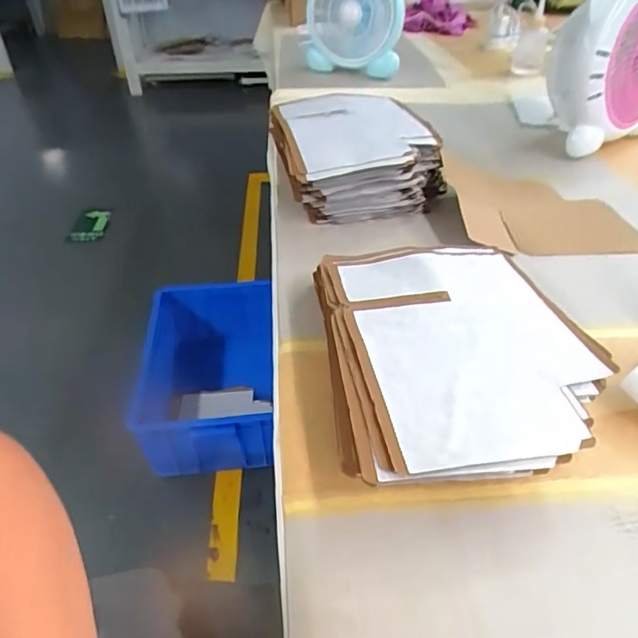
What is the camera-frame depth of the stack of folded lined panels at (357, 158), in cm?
73.0
